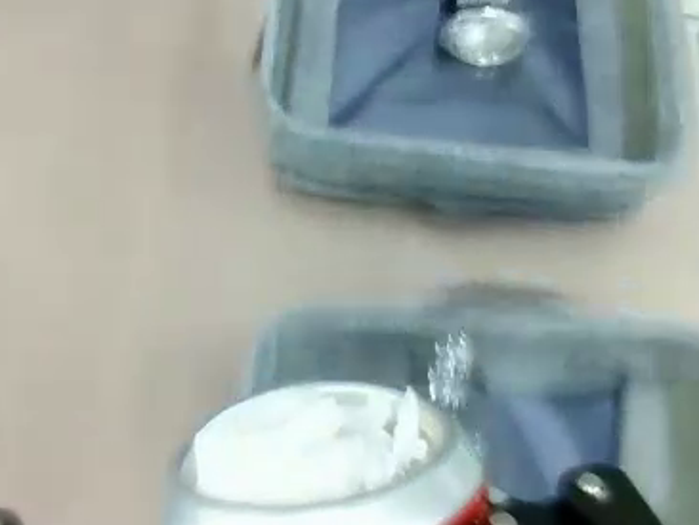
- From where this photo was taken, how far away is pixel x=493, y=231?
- 40.5 cm
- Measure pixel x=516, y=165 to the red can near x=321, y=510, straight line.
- 26.8 cm
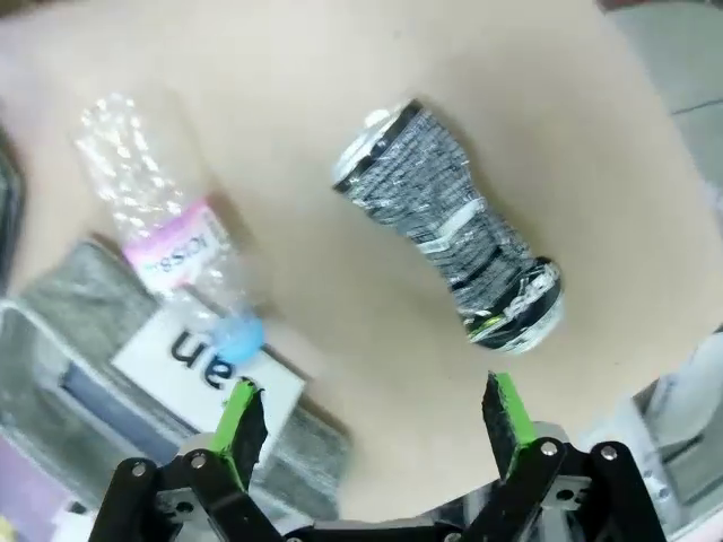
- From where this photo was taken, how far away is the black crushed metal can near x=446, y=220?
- 18.0 cm
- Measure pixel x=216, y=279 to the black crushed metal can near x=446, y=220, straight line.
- 12.5 cm
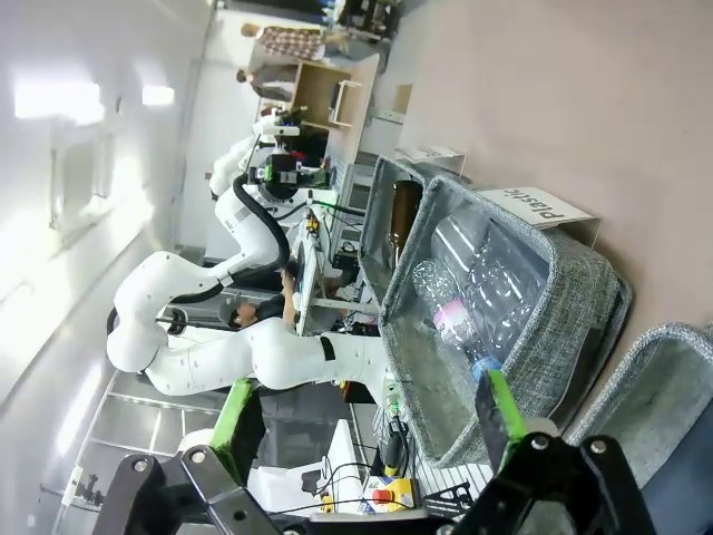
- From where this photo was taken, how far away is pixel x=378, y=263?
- 81.9 cm
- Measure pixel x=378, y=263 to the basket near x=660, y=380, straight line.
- 63.9 cm
